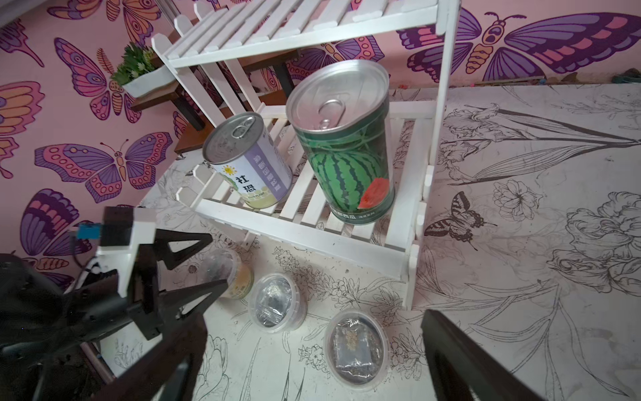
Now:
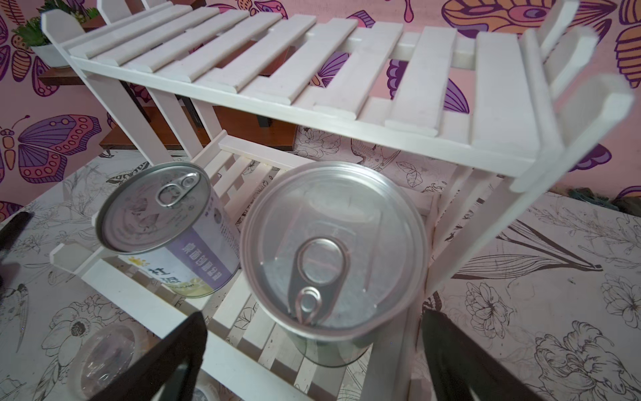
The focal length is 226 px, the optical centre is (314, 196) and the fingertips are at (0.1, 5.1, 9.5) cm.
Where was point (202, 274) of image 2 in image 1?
[268, 183]
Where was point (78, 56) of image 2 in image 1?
[173, 58]
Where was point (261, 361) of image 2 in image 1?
[316, 228]
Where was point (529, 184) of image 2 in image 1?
[444, 25]
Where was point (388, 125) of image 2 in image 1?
[355, 20]
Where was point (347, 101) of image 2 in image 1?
[331, 16]
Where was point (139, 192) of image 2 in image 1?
[221, 136]
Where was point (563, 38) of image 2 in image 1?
out of view
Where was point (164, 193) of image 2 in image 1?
[236, 132]
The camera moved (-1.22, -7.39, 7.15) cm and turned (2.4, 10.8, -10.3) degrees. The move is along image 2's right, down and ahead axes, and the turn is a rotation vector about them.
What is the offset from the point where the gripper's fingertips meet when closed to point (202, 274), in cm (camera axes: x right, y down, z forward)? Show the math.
In image 1: (268, 183)
Lens distortion: small
Corrected for the turn = (268, 183) rotated by (-2.4, -10.8, 10.3) degrees = (224, 180)
Disparity in y = 180 − 274 = -94 px
Pixels from centre = 180 − 196 = -16 px
Depth = (focal length × move down − pixels from centre × move ahead) / disparity = (226 × (-7.39) − (-16) × 7.15) / (-94) = (-1670.14 − (-114.4)) / (-94) = -1555.74 / (-94) = 16.6 cm
Right of the camera ≈ -8.3 cm
Down from the camera ≈ 5.3 cm
Offset = (right, down, depth) − fingertips = (-8.3, 5.3, 16.6) − (0.1, 5.1, 9.5) = (-8.4, 0.2, 7.1) cm
Would closing now pinch that exact spot? no
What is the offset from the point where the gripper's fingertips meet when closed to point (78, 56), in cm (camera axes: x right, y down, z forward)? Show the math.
In image 1: (173, 58)
Lens distortion: small
Corrected for the turn = (173, 58) rotated by (-2.4, -10.8, 10.3) degrees = (142, 24)
Disparity in x = 142 − 78 = 64 px
Pixels from centre = 142 − 314 = -172 px
Depth = (focal length × move right − pixels from centre × move ahead) / disparity = (226 × (-1.22) − (-172) × 7.15) / 64 = (-275.72 − (-1229.8)) / 64 = 954.08 / 64 = 14.9 cm
Right of the camera ≈ -15.6 cm
Down from the camera ≈ -8.6 cm
Offset = (right, down, depth) − fingertips = (-15.6, -8.6, 14.9) − (0.1, 5.1, 9.5) = (-15.7, -13.7, 5.4) cm
Would closing now pinch that exact spot? no
